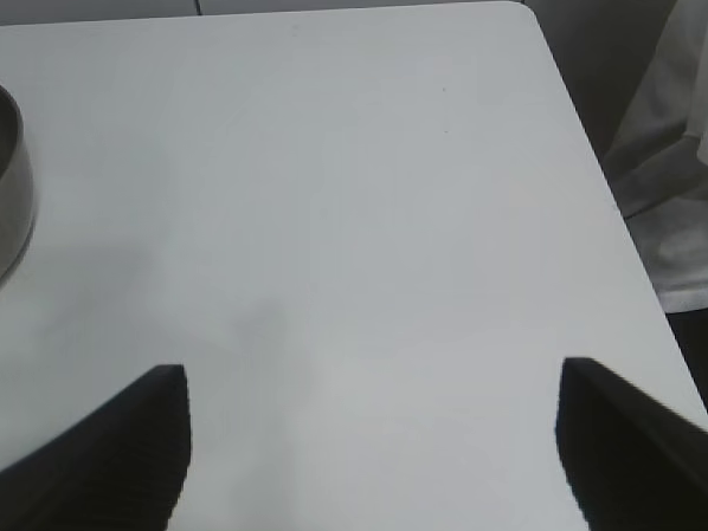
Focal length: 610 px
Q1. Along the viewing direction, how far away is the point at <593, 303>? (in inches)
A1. roughly 16.0 in

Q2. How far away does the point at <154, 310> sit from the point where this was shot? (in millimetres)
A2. roughly 393 mm

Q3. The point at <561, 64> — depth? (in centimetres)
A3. roughly 71.7 cm

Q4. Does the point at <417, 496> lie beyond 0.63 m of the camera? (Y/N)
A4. N

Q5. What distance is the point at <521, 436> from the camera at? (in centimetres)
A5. roughly 34.7 cm

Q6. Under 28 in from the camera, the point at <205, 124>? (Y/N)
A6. Y

